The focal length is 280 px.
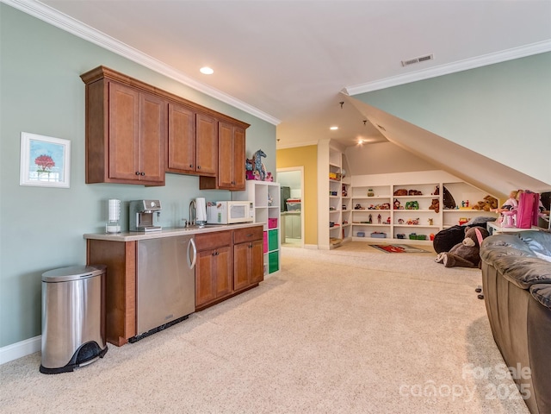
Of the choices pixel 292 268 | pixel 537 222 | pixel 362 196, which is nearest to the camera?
pixel 537 222

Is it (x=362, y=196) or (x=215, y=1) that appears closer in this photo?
(x=215, y=1)

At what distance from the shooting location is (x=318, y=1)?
7.05 feet

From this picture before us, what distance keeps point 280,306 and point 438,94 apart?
3.11m

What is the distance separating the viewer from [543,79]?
283 cm

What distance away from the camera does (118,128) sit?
8.01 ft

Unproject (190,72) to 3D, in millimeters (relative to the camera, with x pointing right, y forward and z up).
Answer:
(-995, 3264, 1581)

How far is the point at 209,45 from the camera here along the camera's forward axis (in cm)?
274

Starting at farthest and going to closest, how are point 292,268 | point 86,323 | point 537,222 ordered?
point 292,268
point 537,222
point 86,323

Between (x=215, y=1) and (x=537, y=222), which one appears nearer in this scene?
(x=215, y=1)

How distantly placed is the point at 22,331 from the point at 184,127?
2.25m

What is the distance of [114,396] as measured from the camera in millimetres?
1641

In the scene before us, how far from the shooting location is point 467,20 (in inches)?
94.2

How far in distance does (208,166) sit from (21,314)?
7.01ft

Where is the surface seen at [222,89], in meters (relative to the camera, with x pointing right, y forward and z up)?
(-0.72, 3.77, 1.59)

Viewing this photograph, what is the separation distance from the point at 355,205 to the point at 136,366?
745cm

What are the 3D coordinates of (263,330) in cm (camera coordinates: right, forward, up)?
(-11, 248, -110)

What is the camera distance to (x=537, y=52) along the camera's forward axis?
111 inches

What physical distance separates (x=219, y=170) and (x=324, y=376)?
2.54 metres

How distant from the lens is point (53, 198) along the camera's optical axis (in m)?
2.28

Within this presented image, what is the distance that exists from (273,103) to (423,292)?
3364 millimetres

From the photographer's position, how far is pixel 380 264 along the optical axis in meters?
5.04

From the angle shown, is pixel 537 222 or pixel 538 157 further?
pixel 537 222
